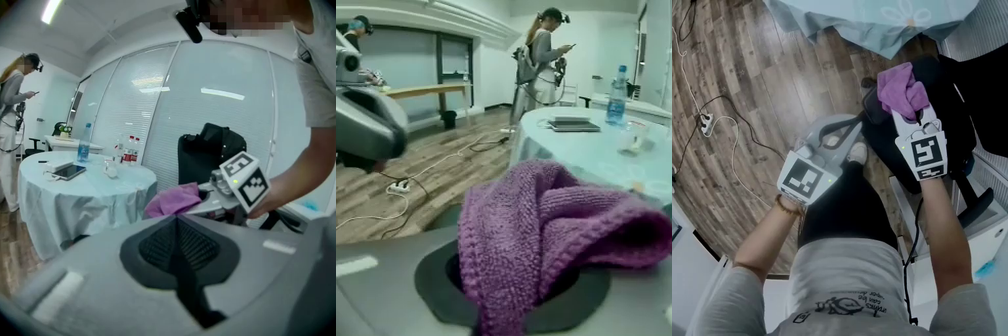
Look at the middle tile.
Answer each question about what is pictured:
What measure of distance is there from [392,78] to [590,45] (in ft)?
13.478

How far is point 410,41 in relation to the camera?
2116mm

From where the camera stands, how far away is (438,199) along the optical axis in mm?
1234

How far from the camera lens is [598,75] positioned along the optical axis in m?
2.623

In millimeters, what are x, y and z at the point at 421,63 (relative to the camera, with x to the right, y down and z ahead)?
(-1726, -2015, 2510)

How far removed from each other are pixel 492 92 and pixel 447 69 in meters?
1.371

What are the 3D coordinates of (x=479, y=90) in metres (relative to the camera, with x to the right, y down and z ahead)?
(-0.677, -1.963, 3.640)

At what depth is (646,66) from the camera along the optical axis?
1408 mm

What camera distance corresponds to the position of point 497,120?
10.739 feet

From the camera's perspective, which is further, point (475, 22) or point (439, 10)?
point (475, 22)

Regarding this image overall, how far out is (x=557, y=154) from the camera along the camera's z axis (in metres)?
0.314

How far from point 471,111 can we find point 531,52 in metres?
2.561

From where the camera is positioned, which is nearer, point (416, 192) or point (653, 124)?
point (653, 124)

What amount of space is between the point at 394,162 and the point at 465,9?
2.743 m

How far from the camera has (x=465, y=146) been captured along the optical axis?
2.121 m

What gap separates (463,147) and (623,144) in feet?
6.510

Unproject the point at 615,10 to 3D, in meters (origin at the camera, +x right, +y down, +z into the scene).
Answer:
(2.311, -3.199, 1.708)

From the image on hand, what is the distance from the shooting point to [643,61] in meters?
1.913

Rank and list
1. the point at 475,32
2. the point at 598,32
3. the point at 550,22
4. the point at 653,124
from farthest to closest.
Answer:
the point at 475,32
the point at 598,32
the point at 550,22
the point at 653,124

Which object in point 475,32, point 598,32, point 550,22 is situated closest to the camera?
point 550,22

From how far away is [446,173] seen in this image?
60.61 inches

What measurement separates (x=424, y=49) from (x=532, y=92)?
262.5 cm

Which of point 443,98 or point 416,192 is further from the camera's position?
point 443,98
